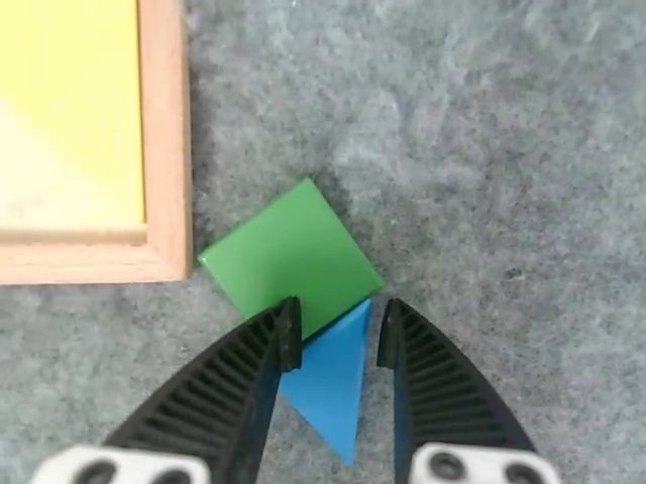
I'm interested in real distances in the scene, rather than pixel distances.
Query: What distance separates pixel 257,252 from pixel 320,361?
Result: 3.4 cm
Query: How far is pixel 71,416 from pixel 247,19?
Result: 11.9 cm
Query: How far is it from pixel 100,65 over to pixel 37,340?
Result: 7.5 cm
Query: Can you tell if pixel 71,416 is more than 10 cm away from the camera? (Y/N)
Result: Y
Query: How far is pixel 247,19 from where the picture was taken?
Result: 12.0 cm
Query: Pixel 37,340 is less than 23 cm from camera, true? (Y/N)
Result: Y
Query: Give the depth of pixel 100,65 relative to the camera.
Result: 11.0 cm
